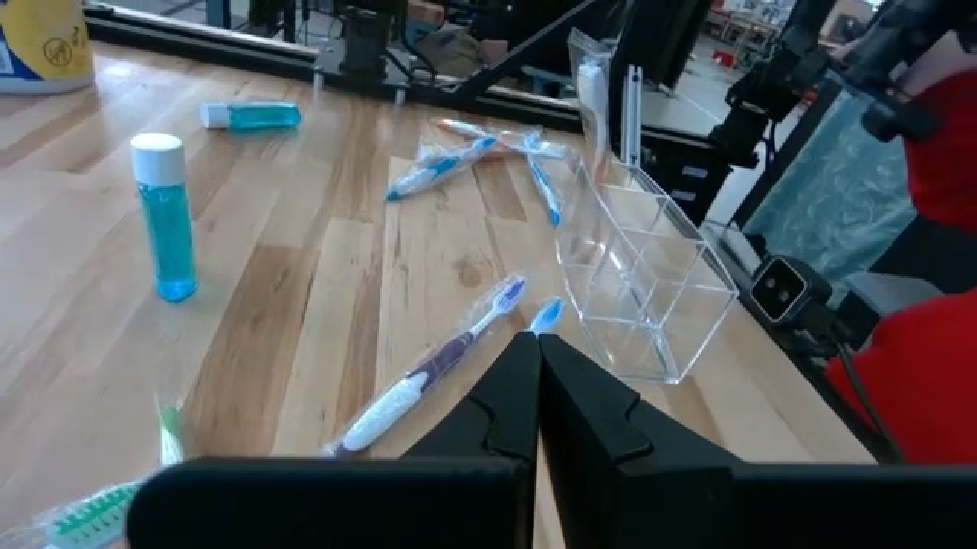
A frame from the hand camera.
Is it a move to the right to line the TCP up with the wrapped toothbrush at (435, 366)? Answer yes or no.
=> no
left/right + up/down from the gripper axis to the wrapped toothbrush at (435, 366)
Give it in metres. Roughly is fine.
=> 0.04 m to the left, 0.10 m down
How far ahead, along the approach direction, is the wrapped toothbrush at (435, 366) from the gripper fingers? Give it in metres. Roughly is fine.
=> about 0.16 m
